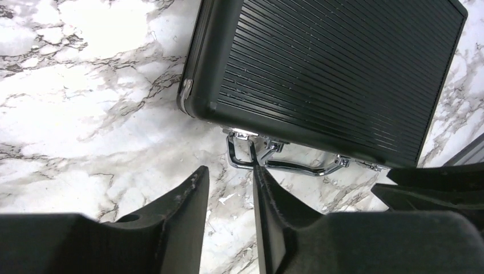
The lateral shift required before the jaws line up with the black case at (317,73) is 6.8 cm to the right.
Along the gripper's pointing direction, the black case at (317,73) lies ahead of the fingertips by 9.1 cm.
